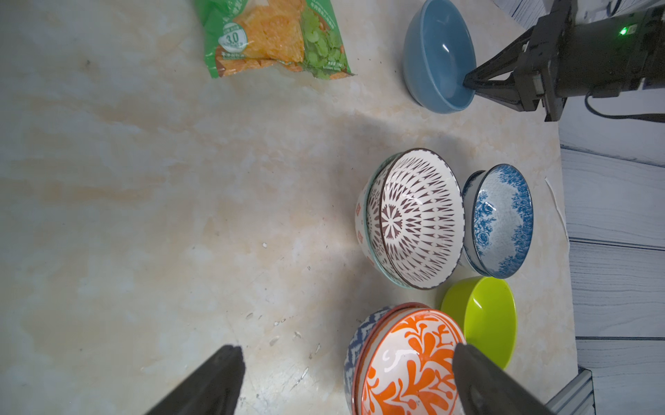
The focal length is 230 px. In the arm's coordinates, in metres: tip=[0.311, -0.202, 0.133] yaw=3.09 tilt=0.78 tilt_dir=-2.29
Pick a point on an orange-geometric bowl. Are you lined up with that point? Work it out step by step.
Orange-geometric bowl: at (359, 218)
Going straight down, the gripper lands at: (264, 294)
Offset right in the image ≈ 0.067 m
Offset up in the image ≈ 0.060 m
Image right, in the arm's axes = (cos(yaw), sin(yaw)) = (cos(3.09), sin(3.09)) = (-0.999, 0.052)
Image up, in the arm's axes = (-sin(yaw), cos(yaw)) = (-0.052, -0.999)
Move = offset right * image right + offset up * image up = 0.067 * (-0.999, 0.052) + 0.060 * (-0.052, -0.999) = (-0.070, -0.056) m
Target = tip + move = (0.311, -0.202) + (-0.070, -0.056) = (0.241, -0.258) m
Length of the move = sqrt((-0.070)^2 + (-0.056)^2) = 0.090 m
Lined up (within 0.02 m)? 0.090 >= 0.02, so no
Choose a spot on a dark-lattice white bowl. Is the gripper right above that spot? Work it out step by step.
Dark-lattice white bowl: at (421, 218)
Going straight down, the gripper lands at: (264, 294)
Offset right in the image ≈ 0.155 m
Offset up in the image ≈ 0.065 m
Image right, in the arm's axes = (cos(yaw), sin(yaw)) = (cos(3.09), sin(3.09)) = (-0.999, 0.052)
Image up, in the arm's axes = (-sin(yaw), cos(yaw)) = (-0.052, -0.999)
Move = offset right * image right + offset up * image up = 0.155 * (-0.999, 0.052) + 0.065 * (-0.052, -0.999) = (-0.158, -0.057) m
Target = tip + move = (0.311, -0.202) + (-0.158, -0.057) = (0.153, -0.259) m
Length of the move = sqrt((-0.158)^2 + (-0.057)^2) = 0.168 m
Lined up (within 0.02 m)? 0.168 >= 0.02, so no
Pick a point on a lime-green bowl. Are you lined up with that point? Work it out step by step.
Lime-green bowl: at (485, 320)
Going straight down, the gripper lands at: (264, 294)
Offset right in the image ≈ 0.282 m
Offset up in the image ≈ -0.055 m
Image right, in the arm's axes = (cos(yaw), sin(yaw)) = (cos(3.09), sin(3.09)) = (-0.999, 0.052)
Image up, in the arm's axes = (-sin(yaw), cos(yaw)) = (-0.052, -0.999)
Move = offset right * image right + offset up * image up = 0.282 * (-0.999, 0.052) + (-0.055) * (-0.052, -0.999) = (-0.279, 0.070) m
Target = tip + move = (0.311, -0.202) + (-0.279, 0.070) = (0.032, -0.132) m
Length of the move = sqrt((-0.279)^2 + 0.070^2) = 0.288 m
Lined up (within 0.02 m)? 0.288 >= 0.02, so no
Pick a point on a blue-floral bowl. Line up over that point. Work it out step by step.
Blue-floral bowl: at (504, 218)
Going straight down, the gripper lands at: (264, 294)
Offset right in the image ≈ 0.276 m
Offset up in the image ≈ 0.069 m
Image right, in the arm's axes = (cos(yaw), sin(yaw)) = (cos(3.09), sin(3.09)) = (-0.999, 0.052)
Image up, in the arm's axes = (-sin(yaw), cos(yaw)) = (-0.052, -0.999)
Move = offset right * image right + offset up * image up = 0.276 * (-0.999, 0.052) + 0.069 * (-0.052, -0.999) = (-0.279, -0.055) m
Target = tip + move = (0.311, -0.202) + (-0.279, -0.055) = (0.032, -0.257) m
Length of the move = sqrt((-0.279)^2 + (-0.055)^2) = 0.284 m
Lined up to begin with (within 0.02 m)? 0.284 >= 0.02, so no
